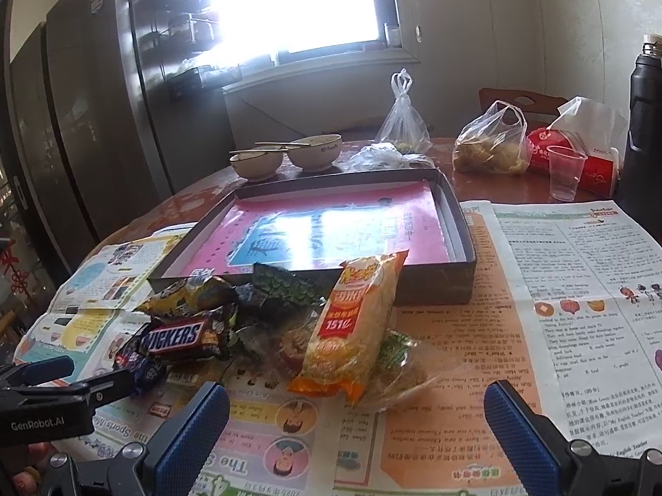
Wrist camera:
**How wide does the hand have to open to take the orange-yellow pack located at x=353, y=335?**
About 1.6 inches.

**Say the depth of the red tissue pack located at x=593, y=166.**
Approximately 14.4 inches.

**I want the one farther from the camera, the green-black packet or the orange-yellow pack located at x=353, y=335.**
The green-black packet is further.

